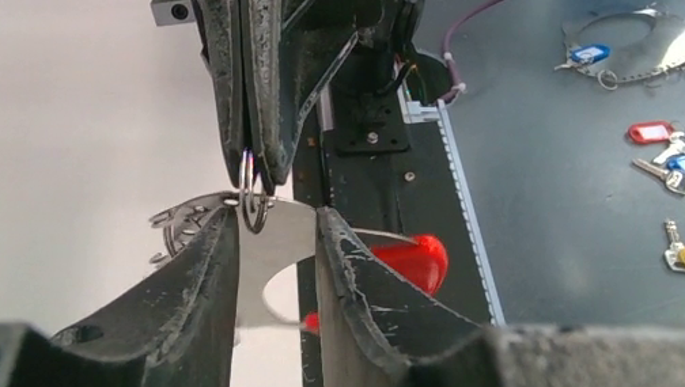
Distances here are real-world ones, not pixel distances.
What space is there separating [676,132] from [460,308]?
0.32 meters

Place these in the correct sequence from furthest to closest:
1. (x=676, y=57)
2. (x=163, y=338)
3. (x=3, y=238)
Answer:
(x=676, y=57)
(x=3, y=238)
(x=163, y=338)

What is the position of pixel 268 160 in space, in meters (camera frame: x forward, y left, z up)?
(0.129, 0.017, 0.007)

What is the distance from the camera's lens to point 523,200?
560 millimetres

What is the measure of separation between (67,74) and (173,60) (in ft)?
0.39

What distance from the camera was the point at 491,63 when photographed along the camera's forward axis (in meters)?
0.67

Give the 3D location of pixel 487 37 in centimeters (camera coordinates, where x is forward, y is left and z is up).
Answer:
(68.9, -16.6, 18.3)

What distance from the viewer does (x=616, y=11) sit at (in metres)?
0.73

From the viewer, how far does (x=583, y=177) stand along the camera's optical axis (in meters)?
0.58

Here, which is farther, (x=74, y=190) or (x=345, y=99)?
(x=345, y=99)

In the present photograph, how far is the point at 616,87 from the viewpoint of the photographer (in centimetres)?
65.5

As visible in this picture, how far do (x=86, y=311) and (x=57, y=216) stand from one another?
0.10m

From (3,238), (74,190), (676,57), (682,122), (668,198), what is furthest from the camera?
(676,57)

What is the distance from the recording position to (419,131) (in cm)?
59.6

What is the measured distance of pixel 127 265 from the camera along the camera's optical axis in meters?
0.49

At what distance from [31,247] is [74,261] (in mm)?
42

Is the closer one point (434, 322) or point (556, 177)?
point (434, 322)

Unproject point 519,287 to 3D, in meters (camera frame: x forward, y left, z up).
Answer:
(0.508, -0.144, -0.076)

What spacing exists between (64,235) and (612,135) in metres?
0.54

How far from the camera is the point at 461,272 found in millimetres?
509

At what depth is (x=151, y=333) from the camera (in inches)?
2.85

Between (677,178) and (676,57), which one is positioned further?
(676,57)

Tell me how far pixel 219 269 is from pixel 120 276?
0.42m
